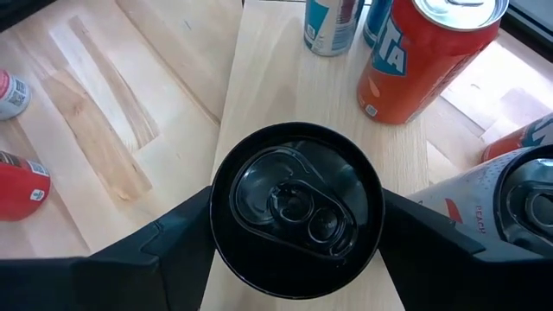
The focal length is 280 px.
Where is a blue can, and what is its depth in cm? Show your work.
Position in the image: (333, 15)
Endpoints: (304, 28), (356, 28)
Apparent span = 356 - 304 = 52 px
Actual span ≈ 4.9 cm
Distance = focal length · actual span / apparent span = 280 · 4.9 / 52 = 26.4 cm
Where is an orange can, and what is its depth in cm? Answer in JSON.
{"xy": [435, 33], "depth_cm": 16.1}
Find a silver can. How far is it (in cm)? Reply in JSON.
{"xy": [14, 87], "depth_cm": 32.9}
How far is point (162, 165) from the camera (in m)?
0.31
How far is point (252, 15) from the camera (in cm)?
31.9
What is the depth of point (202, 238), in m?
0.08
